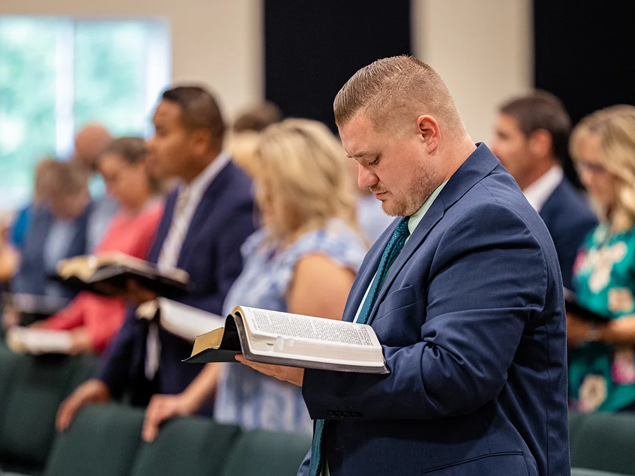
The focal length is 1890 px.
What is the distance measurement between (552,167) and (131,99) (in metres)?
12.7

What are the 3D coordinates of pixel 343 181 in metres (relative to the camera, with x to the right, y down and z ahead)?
(0.08, -0.17, 5.54)

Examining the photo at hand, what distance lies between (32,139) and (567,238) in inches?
533

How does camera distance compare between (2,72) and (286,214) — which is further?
(2,72)

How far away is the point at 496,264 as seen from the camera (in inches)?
115

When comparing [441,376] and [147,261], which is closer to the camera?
[441,376]

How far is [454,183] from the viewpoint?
3196mm

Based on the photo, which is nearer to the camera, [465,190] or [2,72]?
[465,190]

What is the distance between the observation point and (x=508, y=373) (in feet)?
9.93

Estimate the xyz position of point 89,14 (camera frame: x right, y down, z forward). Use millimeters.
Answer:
(-2319, -2280, 19211)

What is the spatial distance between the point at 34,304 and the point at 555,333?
23.0ft

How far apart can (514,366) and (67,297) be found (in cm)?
765

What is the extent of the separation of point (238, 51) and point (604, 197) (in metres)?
12.6

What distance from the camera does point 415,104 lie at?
10.4ft

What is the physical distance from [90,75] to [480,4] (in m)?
4.71

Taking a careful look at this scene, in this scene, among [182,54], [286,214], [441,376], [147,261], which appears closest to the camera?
[441,376]

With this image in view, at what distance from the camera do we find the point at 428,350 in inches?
113

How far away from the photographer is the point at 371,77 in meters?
3.22

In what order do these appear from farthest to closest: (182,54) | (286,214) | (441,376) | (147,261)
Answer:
1. (182,54)
2. (147,261)
3. (286,214)
4. (441,376)

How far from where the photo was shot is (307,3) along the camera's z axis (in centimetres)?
1759

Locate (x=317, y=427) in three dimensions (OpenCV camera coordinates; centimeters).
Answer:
(0, 34, 334)

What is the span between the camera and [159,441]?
538cm

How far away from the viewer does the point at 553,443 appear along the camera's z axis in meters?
3.08
